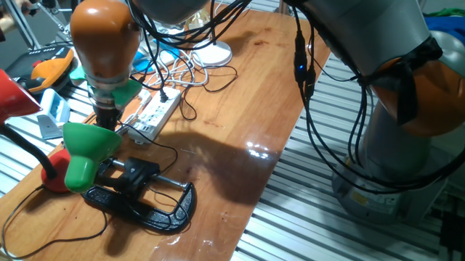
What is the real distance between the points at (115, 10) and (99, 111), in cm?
29.8
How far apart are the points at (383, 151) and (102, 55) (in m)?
0.58
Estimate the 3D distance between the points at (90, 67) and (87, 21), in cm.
11.4
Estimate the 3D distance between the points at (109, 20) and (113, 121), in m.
0.40
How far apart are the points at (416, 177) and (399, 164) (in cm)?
5.2
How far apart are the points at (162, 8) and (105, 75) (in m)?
0.23
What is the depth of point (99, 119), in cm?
85.4
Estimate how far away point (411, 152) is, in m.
0.65
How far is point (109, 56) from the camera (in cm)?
64.0
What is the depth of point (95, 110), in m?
0.83
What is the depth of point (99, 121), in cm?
85.5
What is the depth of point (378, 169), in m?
0.68
